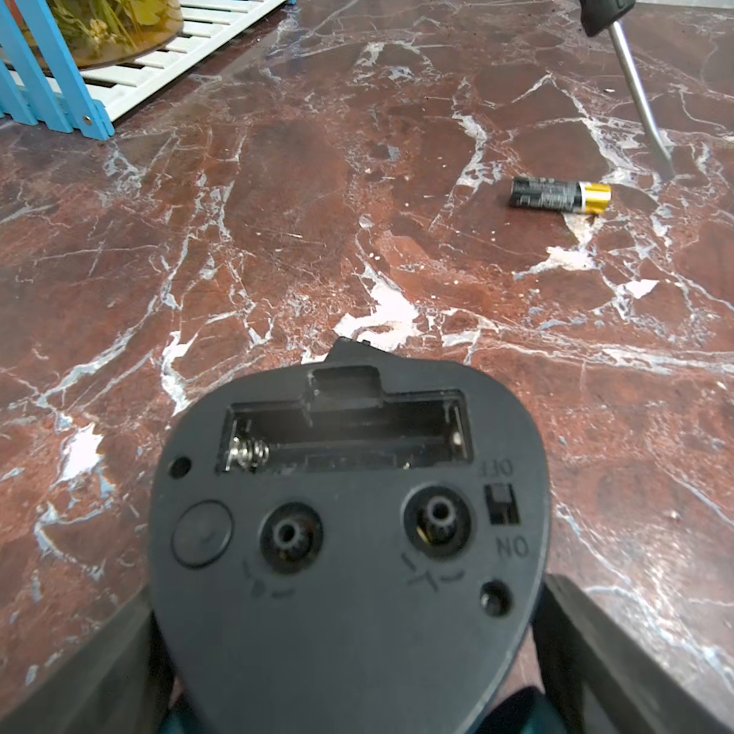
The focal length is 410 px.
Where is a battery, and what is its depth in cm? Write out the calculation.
Pixel: (577, 197)
Endpoints: (511, 190), (610, 200)
Size in the image = sqrt((610 - 511)^2 + (200 - 190)^2) = 100 px
True size ≈ 5.0 cm
Depth = focal length * true size / size in the image = 410 * 5.0 / 100 = 20.5 cm
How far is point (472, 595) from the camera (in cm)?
6.6
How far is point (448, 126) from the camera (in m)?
0.283
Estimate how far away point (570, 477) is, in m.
0.143
